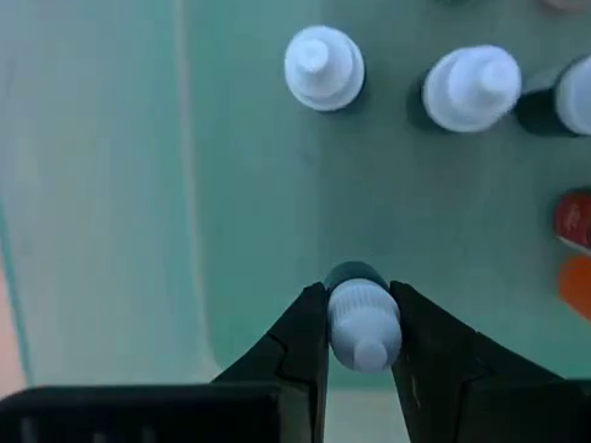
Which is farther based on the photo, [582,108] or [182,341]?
[182,341]

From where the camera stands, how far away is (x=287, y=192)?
0.13m

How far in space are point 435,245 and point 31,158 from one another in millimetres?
143

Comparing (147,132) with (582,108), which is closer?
(582,108)

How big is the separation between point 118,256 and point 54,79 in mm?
63

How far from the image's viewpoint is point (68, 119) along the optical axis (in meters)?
0.14

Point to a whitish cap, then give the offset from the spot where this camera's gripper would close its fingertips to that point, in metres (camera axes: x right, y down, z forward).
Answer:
[361, 323], offset (-0.003, 0.000, -0.030)

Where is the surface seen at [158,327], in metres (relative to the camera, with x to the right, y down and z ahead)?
(-0.051, 0.040, 0.151)

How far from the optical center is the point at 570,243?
0.361ft

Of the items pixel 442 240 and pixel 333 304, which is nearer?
pixel 333 304

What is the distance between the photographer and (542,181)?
0.390 ft

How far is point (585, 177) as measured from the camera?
0.383 feet

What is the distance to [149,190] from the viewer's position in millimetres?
140

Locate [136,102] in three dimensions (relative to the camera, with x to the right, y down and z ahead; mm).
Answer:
(-52, -39, 134)

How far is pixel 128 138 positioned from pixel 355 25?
8.2 cm

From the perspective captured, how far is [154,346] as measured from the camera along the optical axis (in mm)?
153

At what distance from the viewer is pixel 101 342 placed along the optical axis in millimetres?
157

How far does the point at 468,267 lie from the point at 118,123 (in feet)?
0.41
